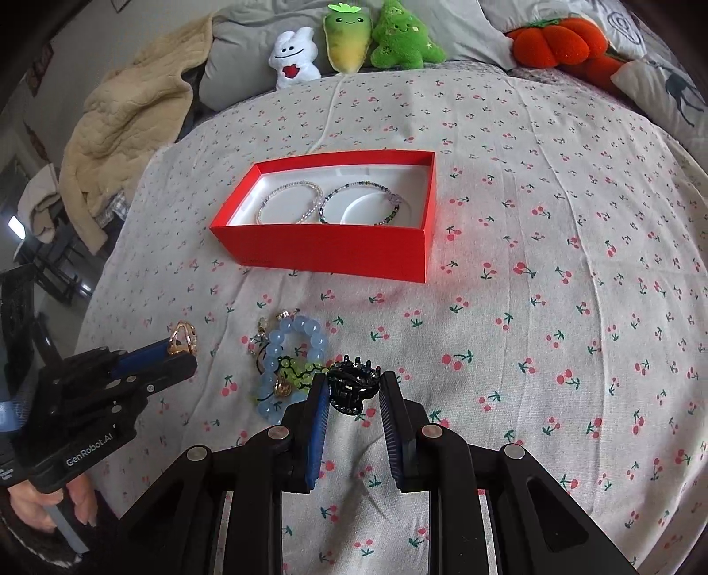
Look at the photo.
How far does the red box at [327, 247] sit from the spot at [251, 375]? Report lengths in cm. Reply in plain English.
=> Measured point to point, the spot at [251, 375] and the red box at [327, 247] are 11.0 cm apart.
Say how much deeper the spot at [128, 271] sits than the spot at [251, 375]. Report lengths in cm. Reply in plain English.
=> The camera's distance to the spot at [128, 271] is greater than its distance to the spot at [251, 375] by 12.9 cm.
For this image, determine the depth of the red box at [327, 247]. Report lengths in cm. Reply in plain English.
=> The red box at [327, 247] lies at roughly 18.5 cm from the camera.
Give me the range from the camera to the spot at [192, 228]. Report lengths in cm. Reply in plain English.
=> The range from the camera to the spot at [192, 228] is 30.0 cm.
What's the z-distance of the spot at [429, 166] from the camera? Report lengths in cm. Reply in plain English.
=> The spot at [429, 166] sits 19.1 cm from the camera.
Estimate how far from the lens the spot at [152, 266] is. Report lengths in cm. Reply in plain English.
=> The spot at [152, 266] appears at a camera distance of 28.9 cm.
